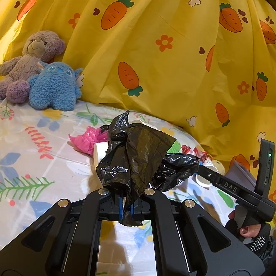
Order pixel 102,57 and the crumpled black plastic bag @ 138,157 by distance to the camera: which is closest? the crumpled black plastic bag @ 138,157
Which is nearer to us in this shot, pixel 133,118 or pixel 124,41? pixel 124,41
Please determine how far apart the crumpled black plastic bag @ 138,157 and pixel 197,108 are. I need it in m. 0.54 meters
Which object, pixel 125,156 or pixel 151,66, has more distance to the camera? pixel 151,66
Determine whether pixel 71,183 is positioned at a distance of less than 0.085 meters from the camera. no
is pixel 197,108 closer than 1.3 meters to the camera yes
